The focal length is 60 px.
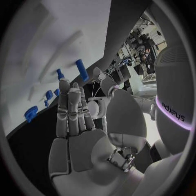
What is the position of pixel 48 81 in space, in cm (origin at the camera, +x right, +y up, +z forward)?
(-11.2, 3.0, 9.8)

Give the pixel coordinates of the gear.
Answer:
[30,112]

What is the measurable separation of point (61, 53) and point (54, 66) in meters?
0.03

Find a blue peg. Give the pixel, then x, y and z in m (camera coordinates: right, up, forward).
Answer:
[82, 69], at (-0.032, 0.051, 0.115)

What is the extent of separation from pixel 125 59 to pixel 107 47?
1266mm

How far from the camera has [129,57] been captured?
1016mm

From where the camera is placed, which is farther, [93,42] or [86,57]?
[86,57]

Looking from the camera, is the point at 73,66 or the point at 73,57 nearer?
the point at 73,57

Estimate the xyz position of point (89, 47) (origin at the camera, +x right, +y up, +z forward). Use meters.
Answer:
(-0.016, 0.088, 0.102)

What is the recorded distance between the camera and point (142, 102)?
33.7 cm

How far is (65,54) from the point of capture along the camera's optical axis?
73mm

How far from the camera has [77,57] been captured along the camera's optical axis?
4.26 inches

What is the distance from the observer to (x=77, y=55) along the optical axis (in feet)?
0.33

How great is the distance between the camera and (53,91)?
0.505 feet

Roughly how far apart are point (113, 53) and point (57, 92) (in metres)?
0.29

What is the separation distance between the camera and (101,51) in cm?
15.1

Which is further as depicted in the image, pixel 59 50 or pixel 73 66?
pixel 73 66

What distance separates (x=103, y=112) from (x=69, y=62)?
0.900ft

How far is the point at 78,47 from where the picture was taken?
0.08 meters
